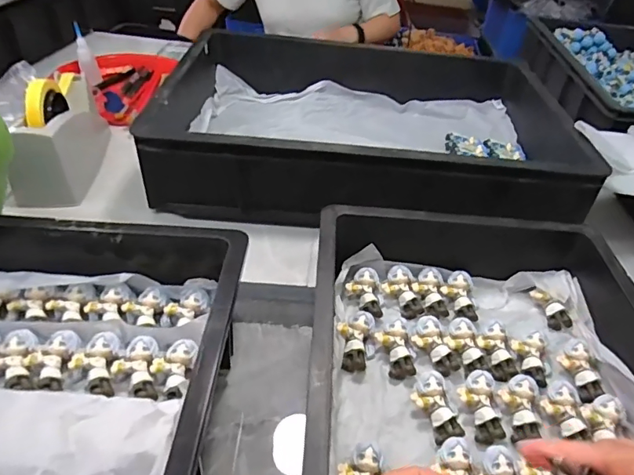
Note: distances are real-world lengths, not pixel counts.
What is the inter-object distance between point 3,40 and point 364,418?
0.905 m

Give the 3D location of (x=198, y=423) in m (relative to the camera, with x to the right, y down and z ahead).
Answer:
(-0.077, 0.123, 0.321)

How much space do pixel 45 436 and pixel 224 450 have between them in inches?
5.21

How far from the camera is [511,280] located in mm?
557

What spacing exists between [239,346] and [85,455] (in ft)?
0.528

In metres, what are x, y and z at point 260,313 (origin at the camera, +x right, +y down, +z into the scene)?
(-0.060, 0.082, 0.522)

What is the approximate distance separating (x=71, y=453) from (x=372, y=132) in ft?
2.209

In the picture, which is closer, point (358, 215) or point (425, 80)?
point (358, 215)

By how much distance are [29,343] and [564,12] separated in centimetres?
223.0

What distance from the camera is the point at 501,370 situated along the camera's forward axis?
0.470m

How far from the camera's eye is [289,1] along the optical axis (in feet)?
4.132

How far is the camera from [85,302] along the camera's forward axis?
0.487 meters

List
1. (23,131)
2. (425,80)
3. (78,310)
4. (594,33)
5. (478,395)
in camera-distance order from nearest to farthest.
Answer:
(478,395), (78,310), (23,131), (425,80), (594,33)

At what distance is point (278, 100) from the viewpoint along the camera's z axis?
89.8 cm

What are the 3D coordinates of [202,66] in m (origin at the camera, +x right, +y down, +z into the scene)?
(-0.184, -0.277, 0.781)

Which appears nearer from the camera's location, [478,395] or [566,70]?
[478,395]

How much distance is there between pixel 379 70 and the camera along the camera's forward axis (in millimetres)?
929

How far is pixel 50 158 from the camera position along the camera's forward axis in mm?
604

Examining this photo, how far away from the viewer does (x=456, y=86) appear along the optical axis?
0.908 metres

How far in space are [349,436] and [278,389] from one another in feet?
0.274

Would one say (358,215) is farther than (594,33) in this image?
No

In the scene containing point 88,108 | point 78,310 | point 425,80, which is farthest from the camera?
point 425,80

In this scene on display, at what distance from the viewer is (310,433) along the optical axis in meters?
0.316
